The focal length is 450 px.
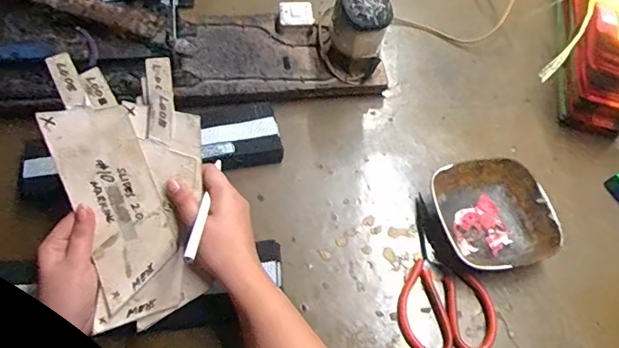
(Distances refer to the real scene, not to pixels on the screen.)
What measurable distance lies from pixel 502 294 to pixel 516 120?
258mm

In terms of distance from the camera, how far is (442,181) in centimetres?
53.7

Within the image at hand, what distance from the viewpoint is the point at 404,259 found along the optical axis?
1.676 feet

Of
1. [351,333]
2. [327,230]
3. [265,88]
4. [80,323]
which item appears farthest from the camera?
[265,88]

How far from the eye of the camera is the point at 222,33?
64.5 cm

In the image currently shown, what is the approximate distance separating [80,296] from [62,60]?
0.711 feet

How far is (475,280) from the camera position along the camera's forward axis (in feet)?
1.633

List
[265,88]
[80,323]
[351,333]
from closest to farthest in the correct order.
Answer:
[80,323]
[351,333]
[265,88]

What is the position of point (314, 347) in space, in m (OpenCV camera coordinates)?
(0.004, 0.152, 0.396)

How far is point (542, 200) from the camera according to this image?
51.6cm

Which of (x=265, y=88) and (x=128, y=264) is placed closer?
(x=128, y=264)

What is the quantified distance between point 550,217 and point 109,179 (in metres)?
0.468

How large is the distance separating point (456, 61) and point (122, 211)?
514 millimetres

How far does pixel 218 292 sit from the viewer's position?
1.521 ft

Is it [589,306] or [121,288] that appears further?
[589,306]

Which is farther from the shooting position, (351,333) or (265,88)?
(265,88)

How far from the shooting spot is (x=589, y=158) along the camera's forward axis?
1.977ft

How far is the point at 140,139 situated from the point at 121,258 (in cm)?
11.5

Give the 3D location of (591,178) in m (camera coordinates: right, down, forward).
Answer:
(0.367, 0.006, 0.586)

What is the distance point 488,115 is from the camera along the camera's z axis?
63.1 cm

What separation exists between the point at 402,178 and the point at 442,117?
123 mm

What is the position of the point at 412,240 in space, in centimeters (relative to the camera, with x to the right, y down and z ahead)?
(12.0, 7.7, 52.4)

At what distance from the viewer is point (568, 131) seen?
62.6 cm
